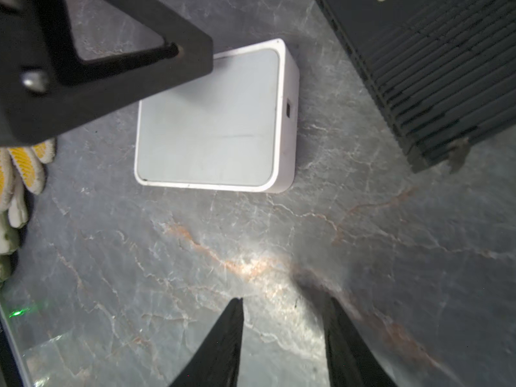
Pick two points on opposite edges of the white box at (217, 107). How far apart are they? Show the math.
Real size ≈ 7.0 cm
Edge pixels: (213, 190), (220, 52)
Size in pixels = √((220 - 213)² + (190 - 52)²) = 138 px
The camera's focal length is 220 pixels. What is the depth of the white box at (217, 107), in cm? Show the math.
Depth = focal length · real size / size in pixels = 220 · 7.0 / 138 = 11.2 cm
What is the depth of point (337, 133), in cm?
11.3
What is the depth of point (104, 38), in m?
0.20
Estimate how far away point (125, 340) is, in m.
0.17
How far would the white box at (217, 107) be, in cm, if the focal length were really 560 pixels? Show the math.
Depth = focal length · real size / size in pixels = 560 · 7.0 / 138 = 28.4 cm
